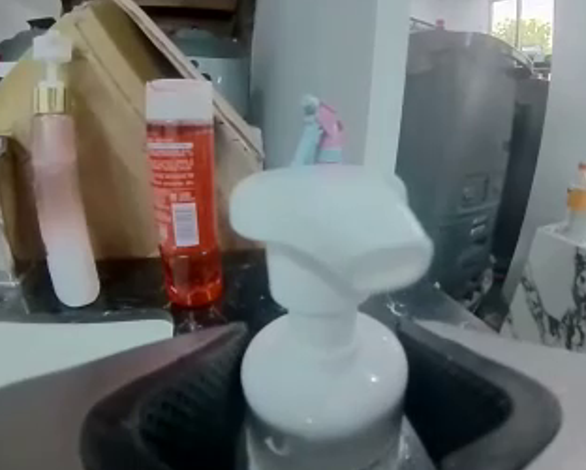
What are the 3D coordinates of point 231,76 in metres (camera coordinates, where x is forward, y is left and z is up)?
(1.177, 0.299, 0.727)

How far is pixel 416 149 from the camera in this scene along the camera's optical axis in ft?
2.565

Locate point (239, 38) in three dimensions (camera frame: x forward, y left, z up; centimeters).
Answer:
(193.7, 46.9, 156.0)

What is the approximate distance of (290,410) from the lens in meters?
0.074

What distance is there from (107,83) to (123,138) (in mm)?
60

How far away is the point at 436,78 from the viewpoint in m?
0.676

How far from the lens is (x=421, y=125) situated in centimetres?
74.8

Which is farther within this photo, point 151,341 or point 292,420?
point 151,341

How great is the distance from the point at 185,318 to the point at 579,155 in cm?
127.4

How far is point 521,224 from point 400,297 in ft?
4.255

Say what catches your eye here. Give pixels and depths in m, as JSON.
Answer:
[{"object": "pale pump bottle", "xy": [64, 185], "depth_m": 0.234}]

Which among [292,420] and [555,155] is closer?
[292,420]

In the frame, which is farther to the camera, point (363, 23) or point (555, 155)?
point (555, 155)

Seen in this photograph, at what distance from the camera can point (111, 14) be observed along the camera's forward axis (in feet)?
0.661

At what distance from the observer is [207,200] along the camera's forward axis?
0.841ft

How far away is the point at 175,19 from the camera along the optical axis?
169.4 centimetres

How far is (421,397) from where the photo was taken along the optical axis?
78mm

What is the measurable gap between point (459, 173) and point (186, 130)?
0.836 metres
